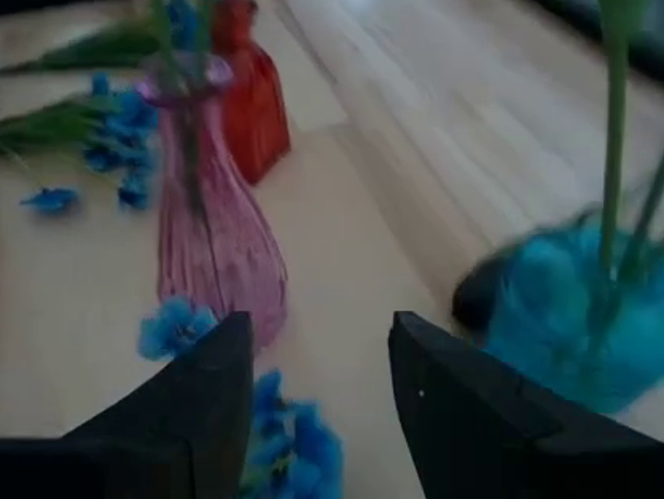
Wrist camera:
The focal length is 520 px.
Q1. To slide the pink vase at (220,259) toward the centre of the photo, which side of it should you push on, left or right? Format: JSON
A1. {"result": "left"}

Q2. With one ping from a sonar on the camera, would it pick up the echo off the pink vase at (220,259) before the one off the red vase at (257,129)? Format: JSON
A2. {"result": "yes"}

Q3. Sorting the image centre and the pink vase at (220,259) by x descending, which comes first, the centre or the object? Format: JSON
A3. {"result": "the centre"}

